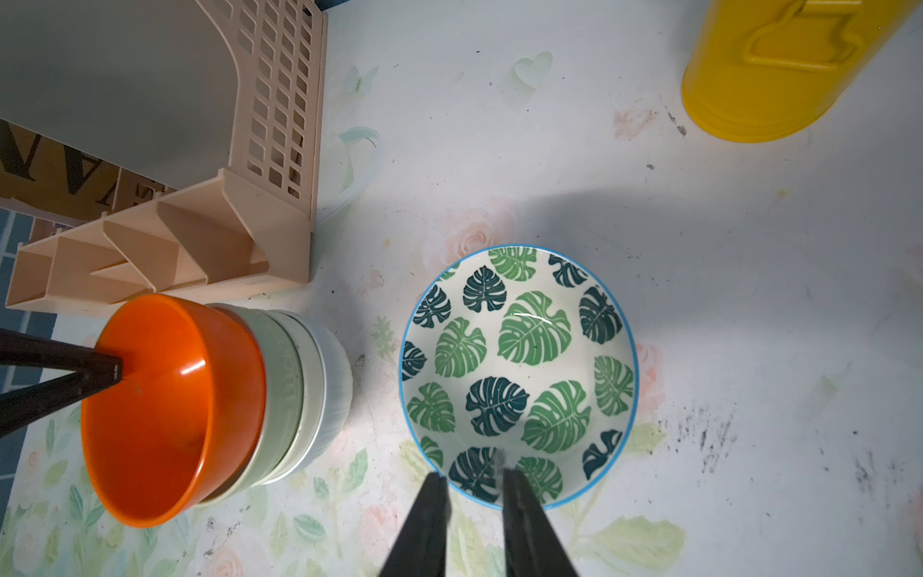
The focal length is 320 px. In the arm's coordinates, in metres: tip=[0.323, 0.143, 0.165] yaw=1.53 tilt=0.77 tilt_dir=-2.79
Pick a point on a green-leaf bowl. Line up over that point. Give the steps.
Green-leaf bowl: pixel (519, 359)
Where the gripper would land: (530, 432)
Offset right in the image ≈ -0.007 m
Offset up in the image ≈ 0.041 m
Image right, in the arm's axes = (cos(yaw), sin(yaw)) = (cos(1.53), sin(1.53)) = (0.041, 0.999)
Image up, in the arm's axes = (-sin(yaw), cos(yaw)) = (-0.999, 0.041)
Move = offset right × image right + offset up × image up = -0.007 × (0.041, 0.999) + 0.041 × (-0.999, 0.041) = (-0.041, -0.005) m
Target = tip + move = (0.323, 0.143) + (-0.041, -0.005) = (0.282, 0.138) m
Distance to move = √((-0.041)² + (-0.005)²) = 0.041 m
Lined up before the move (within 0.02 m)? 0.041 ≥ 0.02, so no
